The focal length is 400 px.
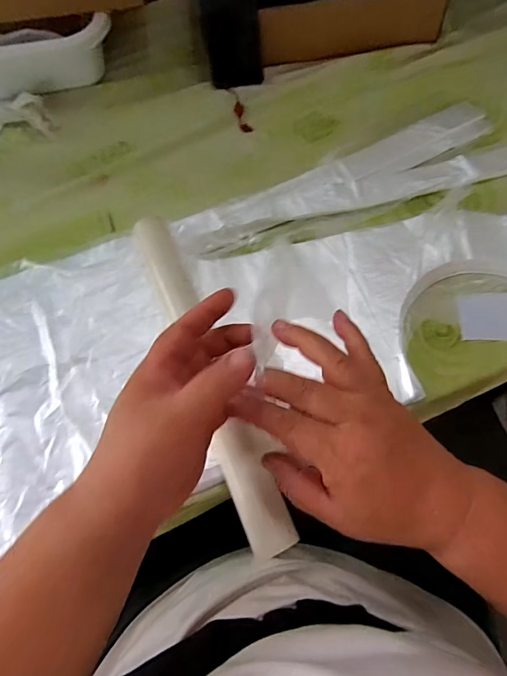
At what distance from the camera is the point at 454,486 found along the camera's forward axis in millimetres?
233

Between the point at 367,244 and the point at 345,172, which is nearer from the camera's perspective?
the point at 367,244

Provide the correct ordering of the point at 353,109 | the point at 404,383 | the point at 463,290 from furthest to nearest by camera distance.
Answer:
the point at 353,109 > the point at 463,290 > the point at 404,383

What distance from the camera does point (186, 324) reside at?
0.901 feet

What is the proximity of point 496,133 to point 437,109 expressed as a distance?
90mm

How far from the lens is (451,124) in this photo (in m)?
0.521

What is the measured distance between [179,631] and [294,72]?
0.698 metres

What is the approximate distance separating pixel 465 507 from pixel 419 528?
3.0cm

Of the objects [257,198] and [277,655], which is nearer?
[277,655]

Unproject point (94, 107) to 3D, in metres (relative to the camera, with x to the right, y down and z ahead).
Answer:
(-0.239, -0.351, 0.614)

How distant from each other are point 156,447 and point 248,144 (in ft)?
1.525

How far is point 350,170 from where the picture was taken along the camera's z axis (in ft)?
1.664

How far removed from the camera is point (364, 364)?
26.5 centimetres

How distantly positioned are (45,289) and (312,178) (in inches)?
13.79

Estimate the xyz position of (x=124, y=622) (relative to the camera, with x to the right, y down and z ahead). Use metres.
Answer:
(-0.135, 0.300, 0.434)

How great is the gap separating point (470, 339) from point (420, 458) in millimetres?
230

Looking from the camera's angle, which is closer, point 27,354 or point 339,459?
point 339,459

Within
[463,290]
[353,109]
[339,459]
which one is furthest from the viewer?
[353,109]

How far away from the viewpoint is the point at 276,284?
289 mm

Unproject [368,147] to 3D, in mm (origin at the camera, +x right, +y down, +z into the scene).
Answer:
(158, -260, 526)

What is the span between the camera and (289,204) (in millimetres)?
483

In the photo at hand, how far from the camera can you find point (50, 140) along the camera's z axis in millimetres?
582

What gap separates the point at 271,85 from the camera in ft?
1.891
